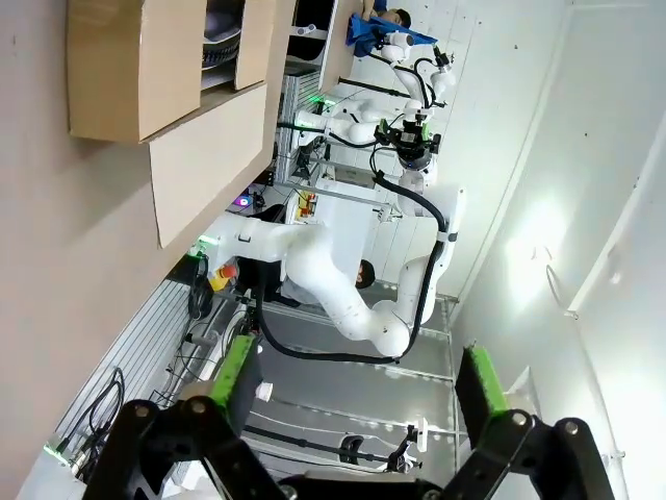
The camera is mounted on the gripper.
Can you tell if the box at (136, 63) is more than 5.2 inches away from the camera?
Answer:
yes
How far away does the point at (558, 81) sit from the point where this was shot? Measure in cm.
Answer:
278.4
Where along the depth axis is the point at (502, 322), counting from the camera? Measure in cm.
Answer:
316.7
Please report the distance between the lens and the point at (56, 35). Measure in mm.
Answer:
243
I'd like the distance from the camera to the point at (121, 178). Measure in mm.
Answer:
436
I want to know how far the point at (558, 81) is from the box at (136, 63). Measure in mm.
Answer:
3666
